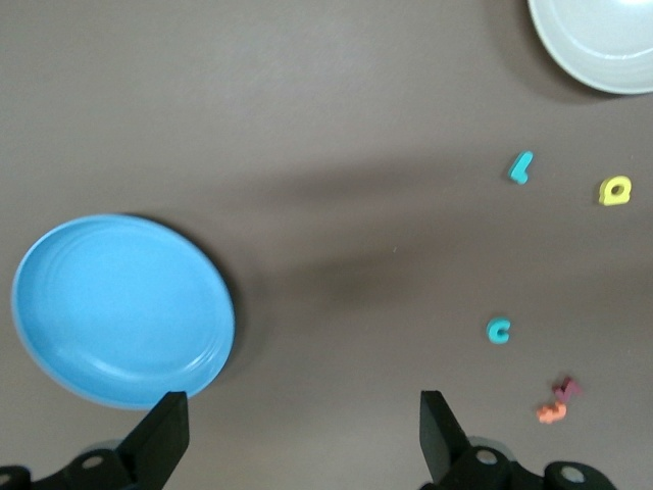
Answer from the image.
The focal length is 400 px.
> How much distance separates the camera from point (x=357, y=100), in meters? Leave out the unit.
0.333
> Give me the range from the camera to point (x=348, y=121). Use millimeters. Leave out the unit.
338
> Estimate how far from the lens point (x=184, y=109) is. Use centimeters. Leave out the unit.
33.1
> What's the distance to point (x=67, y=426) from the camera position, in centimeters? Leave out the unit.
42.9
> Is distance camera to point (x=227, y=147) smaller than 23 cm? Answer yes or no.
No.
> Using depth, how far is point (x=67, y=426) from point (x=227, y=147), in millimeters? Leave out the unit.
355
